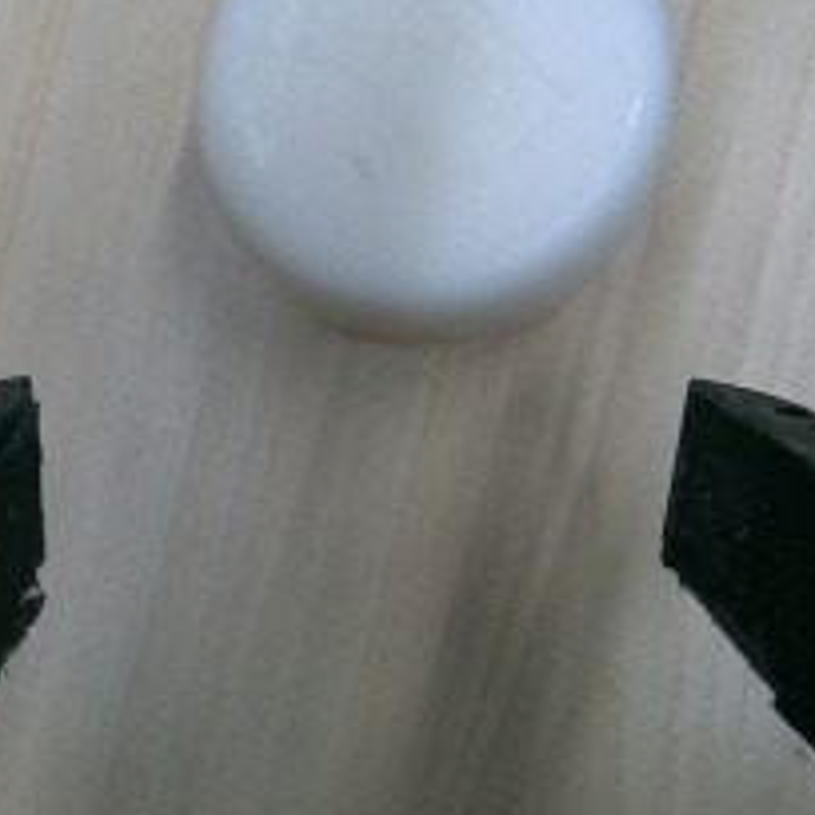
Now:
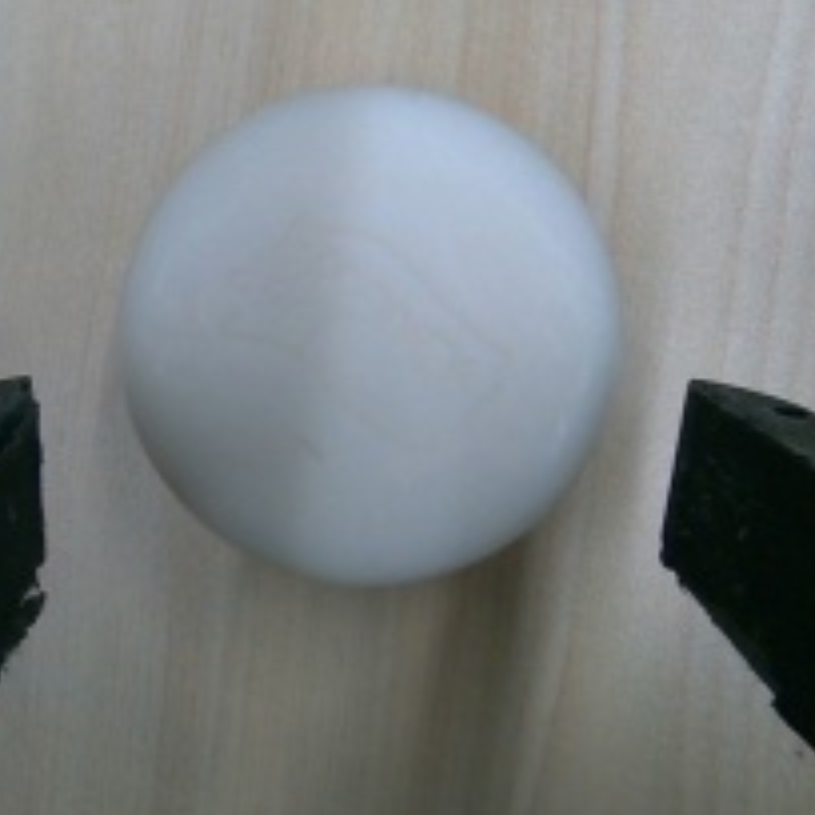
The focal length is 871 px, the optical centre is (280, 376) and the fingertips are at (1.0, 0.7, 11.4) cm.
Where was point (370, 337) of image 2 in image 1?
[434, 67]
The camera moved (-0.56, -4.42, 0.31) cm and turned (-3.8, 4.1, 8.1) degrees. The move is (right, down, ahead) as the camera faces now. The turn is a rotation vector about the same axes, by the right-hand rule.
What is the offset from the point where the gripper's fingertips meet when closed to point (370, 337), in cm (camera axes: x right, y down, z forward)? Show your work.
In image 1: (434, 67)
Lens distortion: small
With the camera's turn undone = (434, 67) rotated by (3.8, -4.1, -8.1) degrees = (324, -11)
Parallax in y = -11 - 337 = -348 px
Pixels from centre = -11 - 376 = -387 px
Depth = (focal length * move down - pixels from centre * move ahead) / parallax = (871 * (-4.42) - (-387) * 0.31) / (-348) = (-3849.82 - (-119.97)) / (-348) = -3729.85 / (-348) = 10.7 cm
Right of the camera = (x - centre x) * depth / focal length = (370 - 280) * 10.7 / 871 = 1.1 cm
Down from the camera = (y - centre y) * depth / focal length = (337 - 376) * 10.7 / 871 = -0.5 cm
Offset = (right, down, depth) - fingertips = (1.1, -0.5, 10.7) - (1.0, 0.7, 11.4) = (0.1, -1.2, -0.7) cm
Between the fingers? maybe
